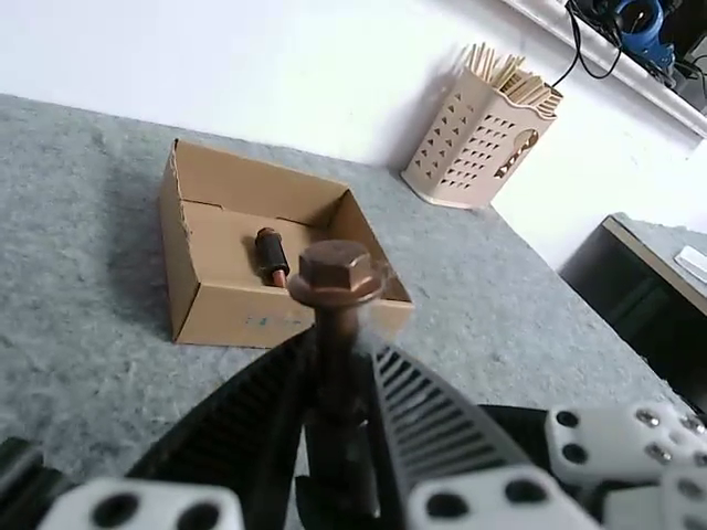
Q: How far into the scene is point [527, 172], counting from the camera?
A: 34.0 in.
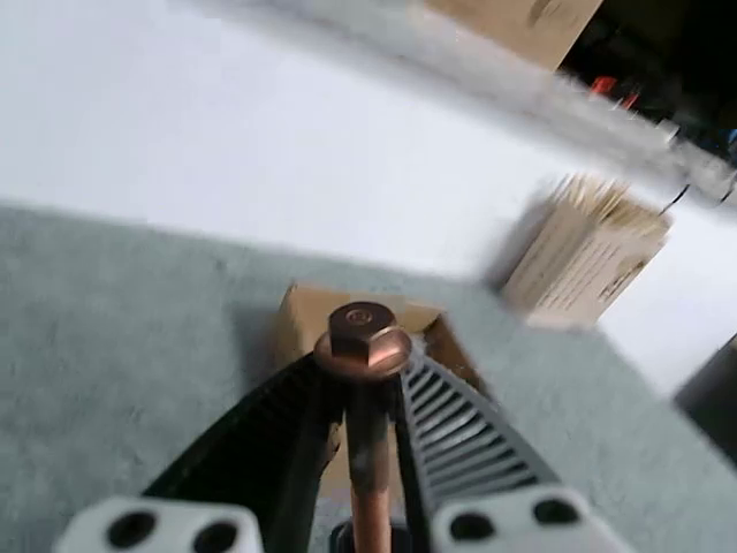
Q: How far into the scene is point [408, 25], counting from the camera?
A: 16.7 in.
